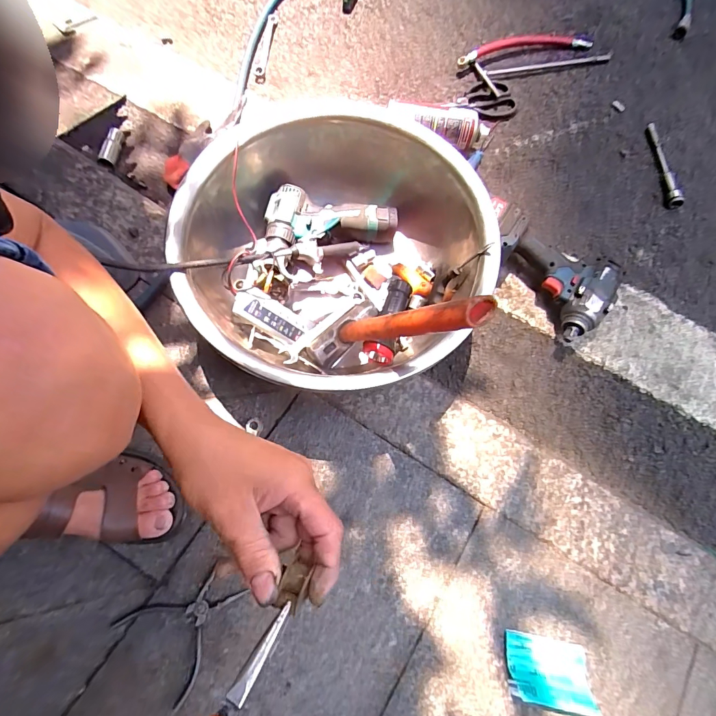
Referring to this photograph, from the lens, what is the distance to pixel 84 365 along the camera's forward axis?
0.15 m

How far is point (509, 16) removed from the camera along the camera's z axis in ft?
2.85

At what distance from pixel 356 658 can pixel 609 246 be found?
0.73 m

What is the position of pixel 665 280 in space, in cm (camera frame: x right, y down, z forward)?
(51.7, -13.1, 65.5)

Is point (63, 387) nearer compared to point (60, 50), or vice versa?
point (63, 387)

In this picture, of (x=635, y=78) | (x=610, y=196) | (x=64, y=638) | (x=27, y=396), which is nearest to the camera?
(x=27, y=396)

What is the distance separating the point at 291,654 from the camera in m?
0.46

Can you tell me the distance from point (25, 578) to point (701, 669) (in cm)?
82.1

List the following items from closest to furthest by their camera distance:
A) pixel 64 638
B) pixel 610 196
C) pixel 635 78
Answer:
pixel 64 638 → pixel 610 196 → pixel 635 78

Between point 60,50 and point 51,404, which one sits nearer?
point 51,404

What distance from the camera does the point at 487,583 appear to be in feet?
1.64

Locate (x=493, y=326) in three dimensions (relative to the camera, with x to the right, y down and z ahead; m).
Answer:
(0.213, -0.050, 0.615)

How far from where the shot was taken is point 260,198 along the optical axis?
2.126 ft

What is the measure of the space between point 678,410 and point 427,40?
85.4 cm

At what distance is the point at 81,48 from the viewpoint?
769 millimetres

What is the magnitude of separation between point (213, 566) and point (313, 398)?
250 mm

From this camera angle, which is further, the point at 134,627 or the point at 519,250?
the point at 519,250

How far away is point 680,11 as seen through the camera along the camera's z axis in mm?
915

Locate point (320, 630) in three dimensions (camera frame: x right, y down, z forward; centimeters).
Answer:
(-4.6, 33.1, 47.4)

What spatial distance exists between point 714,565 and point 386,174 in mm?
718

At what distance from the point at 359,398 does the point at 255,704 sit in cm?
38.1

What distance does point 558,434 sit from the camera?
0.57m

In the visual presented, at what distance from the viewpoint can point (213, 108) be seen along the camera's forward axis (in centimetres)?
71.8
